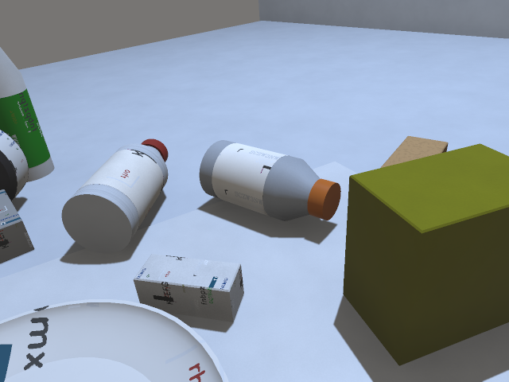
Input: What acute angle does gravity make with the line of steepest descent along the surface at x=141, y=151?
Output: 66°
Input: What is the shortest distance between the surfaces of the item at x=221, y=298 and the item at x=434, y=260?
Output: 6.4 centimetres
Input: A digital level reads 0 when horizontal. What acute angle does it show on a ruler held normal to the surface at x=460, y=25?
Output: 0°
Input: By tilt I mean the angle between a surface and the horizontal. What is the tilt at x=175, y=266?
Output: 0°
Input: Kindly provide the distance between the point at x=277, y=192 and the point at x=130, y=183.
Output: 11.6 centimetres
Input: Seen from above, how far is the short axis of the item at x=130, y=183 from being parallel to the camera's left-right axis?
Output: 9°
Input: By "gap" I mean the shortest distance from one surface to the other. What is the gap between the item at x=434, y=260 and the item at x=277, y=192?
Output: 5.8 centimetres
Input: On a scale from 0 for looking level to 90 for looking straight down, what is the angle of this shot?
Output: 30°
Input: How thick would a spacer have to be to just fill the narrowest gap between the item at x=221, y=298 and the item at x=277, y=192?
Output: 7.1 centimetres
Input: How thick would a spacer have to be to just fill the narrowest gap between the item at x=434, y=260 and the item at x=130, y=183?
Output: 15.6 centimetres
